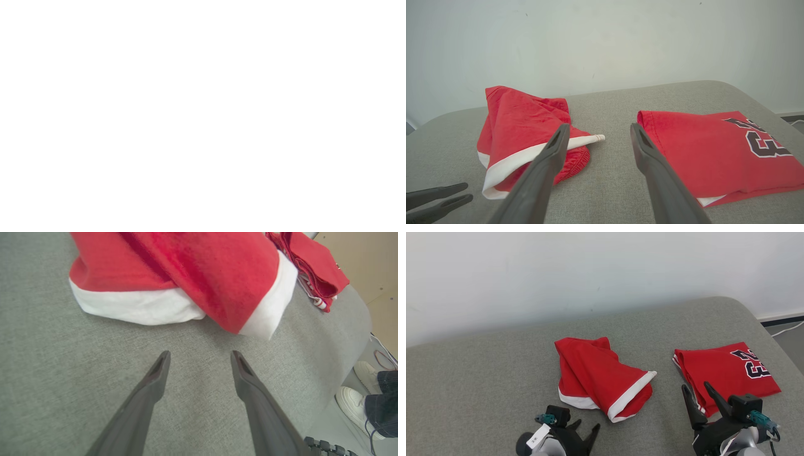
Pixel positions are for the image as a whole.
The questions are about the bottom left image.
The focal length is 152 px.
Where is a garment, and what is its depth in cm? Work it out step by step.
Location: (186, 272)
Edges: (69, 280), (295, 286)
Apparent size = sqrt((295 - 69)^2 + (286 - 280)^2) = 226 px
Actual size ≈ 16.4 cm
Depth = focal length * actual size / apparent size = 152 * 16.4 / 226 = 11.0 cm
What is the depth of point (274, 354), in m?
0.17
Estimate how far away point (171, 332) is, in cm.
14.0
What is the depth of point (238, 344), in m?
0.16
